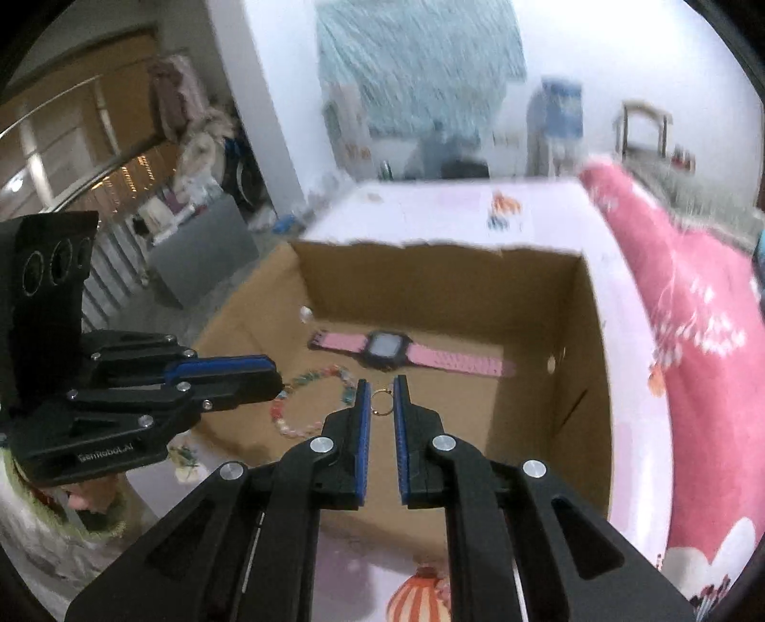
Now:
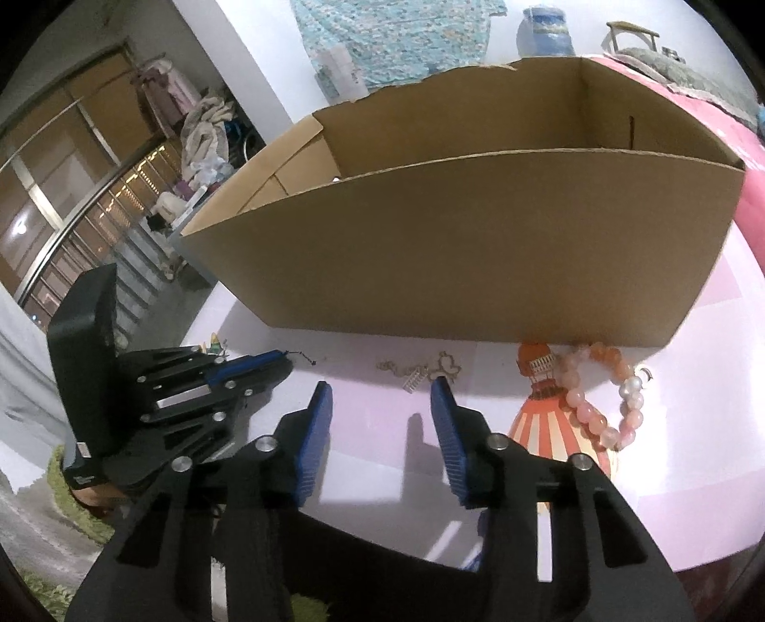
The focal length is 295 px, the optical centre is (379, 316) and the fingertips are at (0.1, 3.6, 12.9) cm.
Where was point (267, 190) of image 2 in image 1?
[236, 344]
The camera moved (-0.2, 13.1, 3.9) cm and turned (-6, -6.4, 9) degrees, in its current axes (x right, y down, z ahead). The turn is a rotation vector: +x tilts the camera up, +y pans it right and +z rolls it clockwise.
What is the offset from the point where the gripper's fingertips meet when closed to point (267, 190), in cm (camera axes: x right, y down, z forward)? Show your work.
Match in image 1: (236, 344)
Lens distortion: too large to triangulate
Depth ≈ 23.7 cm
Right of the camera ≈ -10.1 cm
Down from the camera ≈ -11.4 cm
From the fingertips = (right, down, depth) − fingertips = (-10.1, -11.4, 23.7) − (0.1, 3.6, 12.9) = (-10.2, -15.0, 10.8) cm
Between the fingers? no
